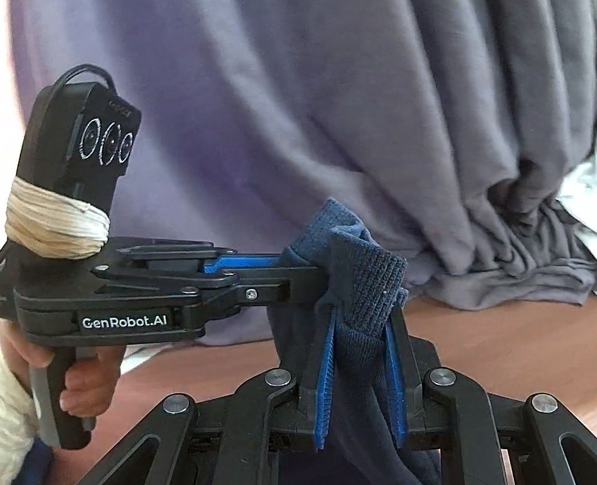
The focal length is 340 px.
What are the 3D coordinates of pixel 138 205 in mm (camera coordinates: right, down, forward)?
(-166, -34, 323)

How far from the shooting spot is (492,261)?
372 millimetres

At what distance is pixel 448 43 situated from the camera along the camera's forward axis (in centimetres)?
22.2

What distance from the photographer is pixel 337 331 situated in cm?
10.7

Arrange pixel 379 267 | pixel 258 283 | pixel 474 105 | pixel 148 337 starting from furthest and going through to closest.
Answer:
pixel 474 105, pixel 258 283, pixel 148 337, pixel 379 267

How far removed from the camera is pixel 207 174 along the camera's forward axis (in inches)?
14.67

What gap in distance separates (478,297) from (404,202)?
17.6 centimetres

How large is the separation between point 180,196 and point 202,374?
0.23 m

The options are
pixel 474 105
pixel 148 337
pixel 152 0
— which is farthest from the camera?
pixel 152 0

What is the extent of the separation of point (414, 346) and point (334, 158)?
27.6 centimetres

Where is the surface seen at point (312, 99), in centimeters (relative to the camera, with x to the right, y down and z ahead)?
(1.1, -14.3, 32.5)

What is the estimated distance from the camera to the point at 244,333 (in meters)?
0.45

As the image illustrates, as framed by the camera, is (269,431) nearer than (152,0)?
Yes

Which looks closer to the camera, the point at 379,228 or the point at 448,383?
the point at 448,383

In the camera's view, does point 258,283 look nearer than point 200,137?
Yes

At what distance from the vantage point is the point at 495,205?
0.32 metres

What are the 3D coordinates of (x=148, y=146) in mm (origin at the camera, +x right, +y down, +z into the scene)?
(-158, -94, 321)

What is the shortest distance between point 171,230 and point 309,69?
0.713 feet

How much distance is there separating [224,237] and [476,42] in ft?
1.06

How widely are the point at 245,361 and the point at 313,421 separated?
0.38 metres

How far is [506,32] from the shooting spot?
217 millimetres

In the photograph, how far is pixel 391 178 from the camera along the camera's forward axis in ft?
1.05

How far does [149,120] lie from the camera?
319 mm
